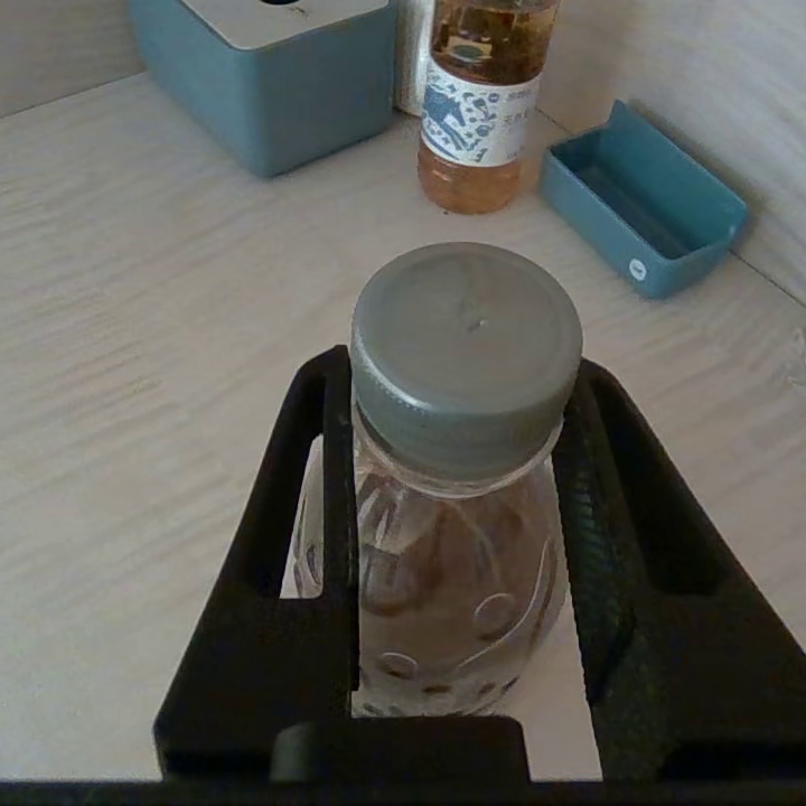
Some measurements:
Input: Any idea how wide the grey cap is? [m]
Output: about 0.034 m
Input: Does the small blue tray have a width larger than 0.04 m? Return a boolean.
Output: true
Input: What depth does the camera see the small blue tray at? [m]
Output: about 0.431 m
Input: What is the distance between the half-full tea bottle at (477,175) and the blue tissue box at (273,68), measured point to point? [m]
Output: about 0.129 m
